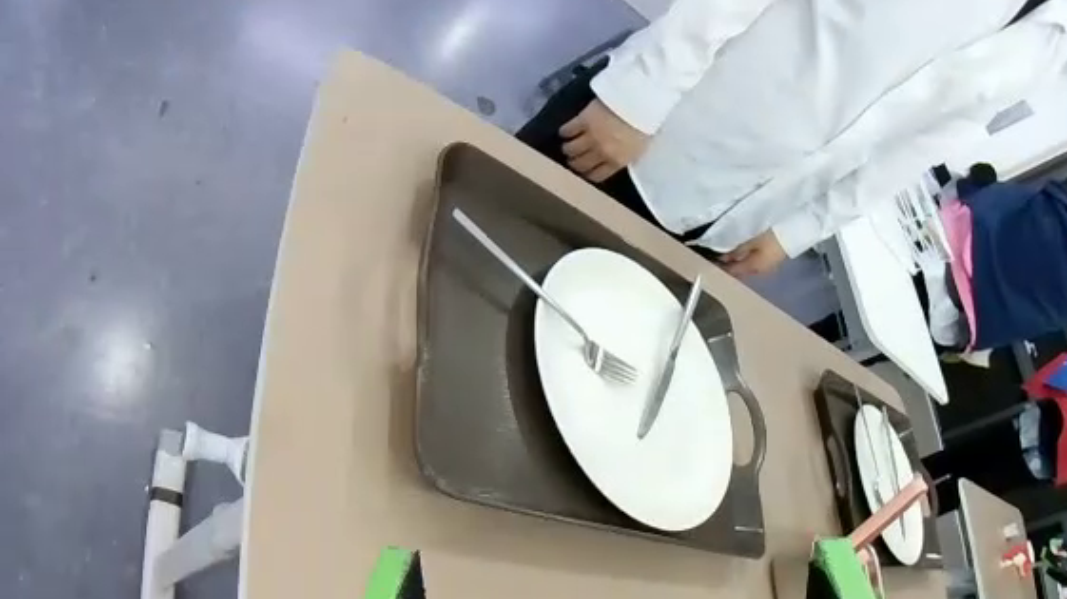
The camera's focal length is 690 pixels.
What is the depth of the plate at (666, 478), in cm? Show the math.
Actual span ≈ 25.2 cm
Edges: (576, 252), (691, 528)
Span in the image = sqrt((691 - 576)^2 + (528 - 252)^2) = 299 px
Depth = focal length * actual span / span in the image = 690 * 25.2 / 299 = 58.2 cm
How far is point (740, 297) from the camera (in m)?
0.853
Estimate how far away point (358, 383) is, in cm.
40.4
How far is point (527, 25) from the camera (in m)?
2.383
